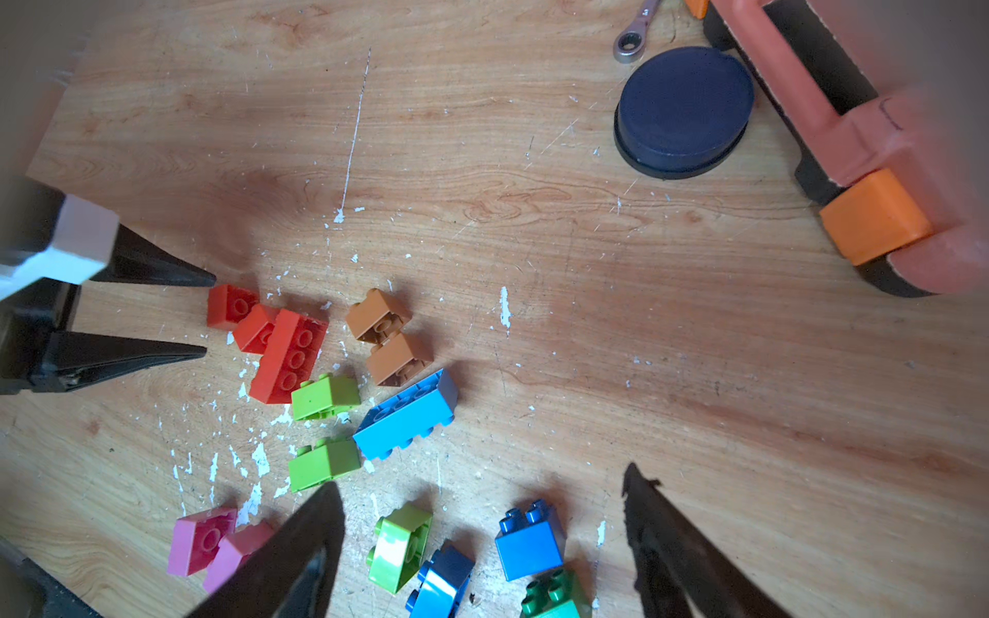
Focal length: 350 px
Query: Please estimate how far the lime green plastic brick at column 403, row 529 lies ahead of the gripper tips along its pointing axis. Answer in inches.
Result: 2.5 in.
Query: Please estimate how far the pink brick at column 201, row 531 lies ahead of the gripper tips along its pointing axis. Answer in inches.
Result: 3.5 in.
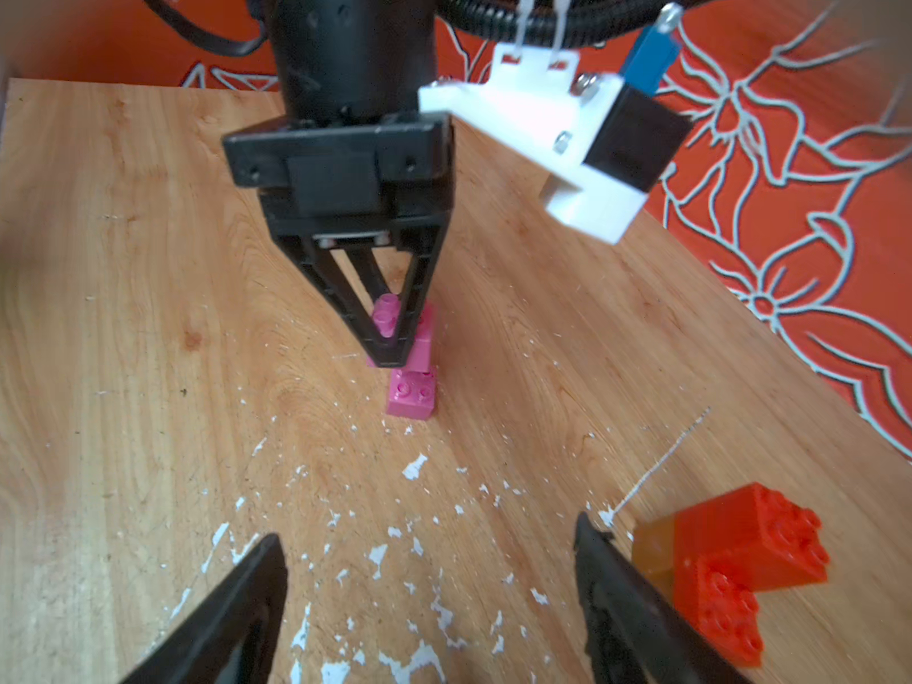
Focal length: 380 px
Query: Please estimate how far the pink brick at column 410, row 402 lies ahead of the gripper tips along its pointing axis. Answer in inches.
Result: 6.1 in.
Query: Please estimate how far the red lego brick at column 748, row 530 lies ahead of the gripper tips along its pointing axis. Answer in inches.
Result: 2.6 in.
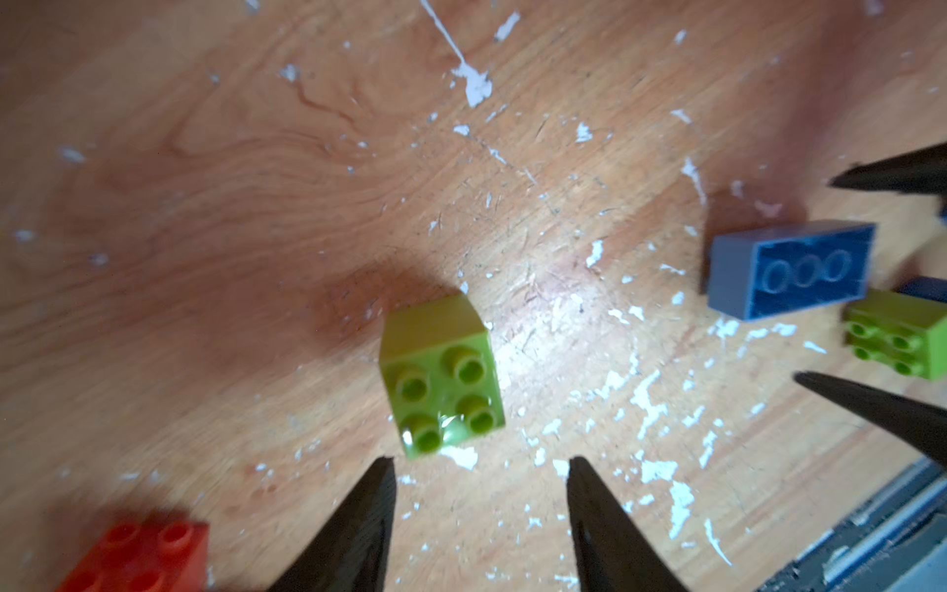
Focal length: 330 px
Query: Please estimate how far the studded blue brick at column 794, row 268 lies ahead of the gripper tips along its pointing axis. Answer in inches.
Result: 2.5 in.
